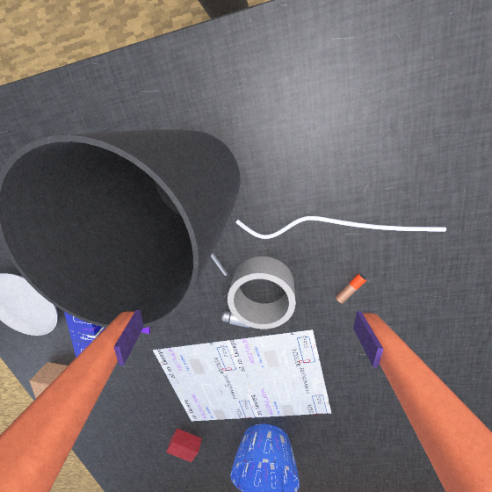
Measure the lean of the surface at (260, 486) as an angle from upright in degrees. 9°
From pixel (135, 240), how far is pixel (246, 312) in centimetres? 19.4 cm
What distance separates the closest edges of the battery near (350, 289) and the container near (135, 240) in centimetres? 20.0 cm
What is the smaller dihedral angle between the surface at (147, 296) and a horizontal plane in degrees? 90°
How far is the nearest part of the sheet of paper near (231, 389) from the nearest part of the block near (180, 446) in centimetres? 4.5 cm
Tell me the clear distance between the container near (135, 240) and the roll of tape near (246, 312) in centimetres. 7.5 cm
